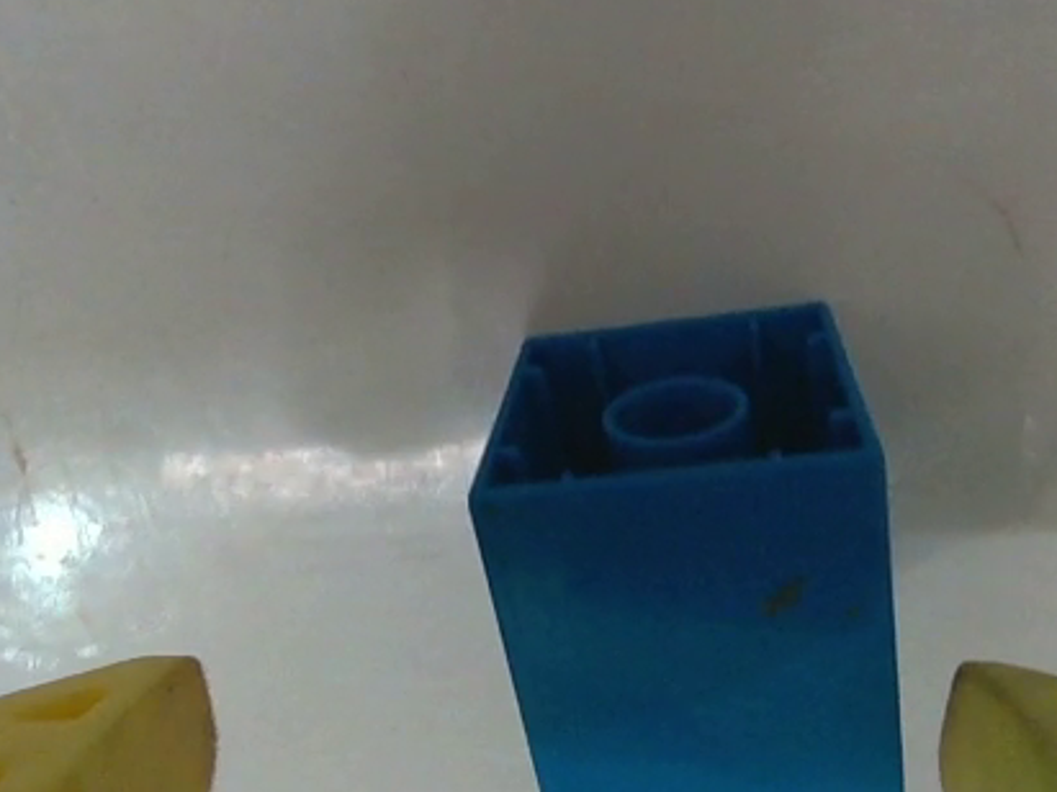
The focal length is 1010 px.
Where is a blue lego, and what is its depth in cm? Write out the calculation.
Location: (677, 502)
Opposite edges: (497, 610), (888, 564)
Size in the image = sqrt((888 - 497)^2 + (610 - 564)^2) = 394 px
Physical size: about 3.1 cm
Depth = focal length * physical size / size in the image = 1010 * 3.1 / 394 = 7.9 cm
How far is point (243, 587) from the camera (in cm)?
12.3
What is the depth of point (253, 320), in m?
0.108
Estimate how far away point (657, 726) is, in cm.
8.5
